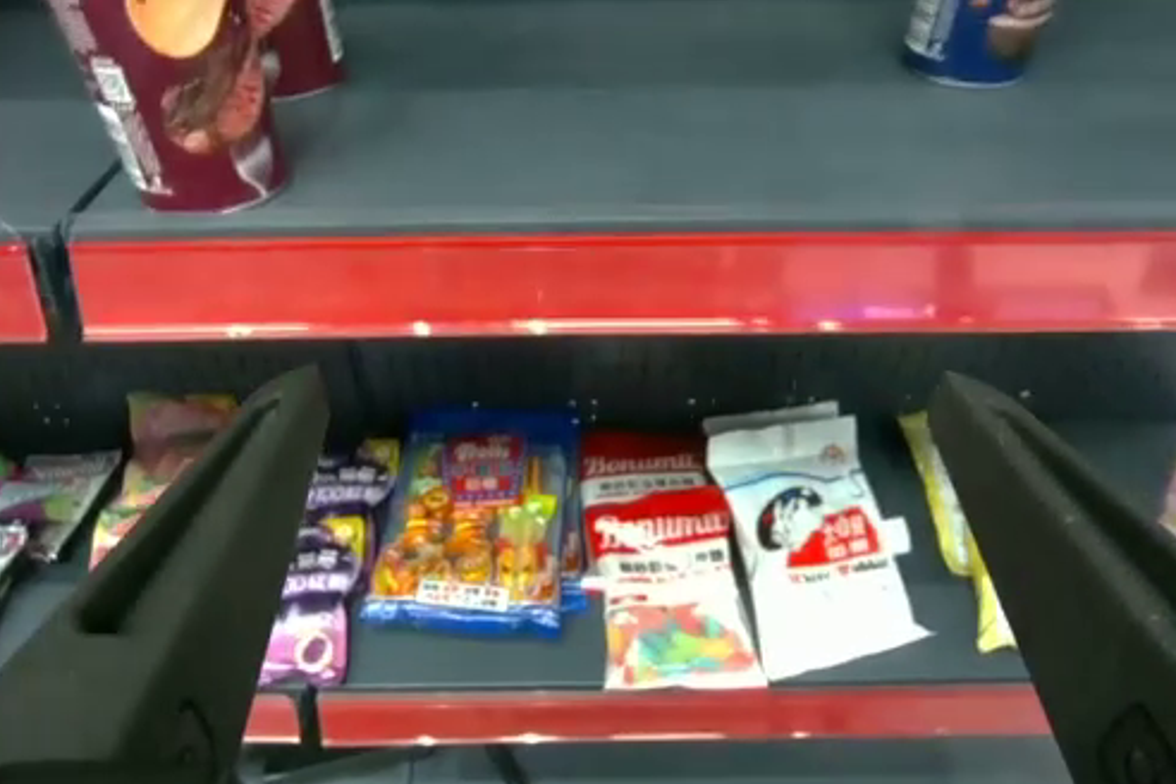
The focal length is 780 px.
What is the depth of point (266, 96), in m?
0.328
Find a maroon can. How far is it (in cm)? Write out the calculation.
Location: (163, 44)
Endpoints: (100, 108), (261, 73)
Apparent size = √((261 − 100)² + (108 − 73)²) = 165 px
Actual size ≈ 6.2 cm
Distance = focal length × actual size ÷ apparent size = 780 × 6.2 ÷ 165 = 29.3 cm
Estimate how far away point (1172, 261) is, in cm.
31.1
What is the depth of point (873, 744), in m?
0.982
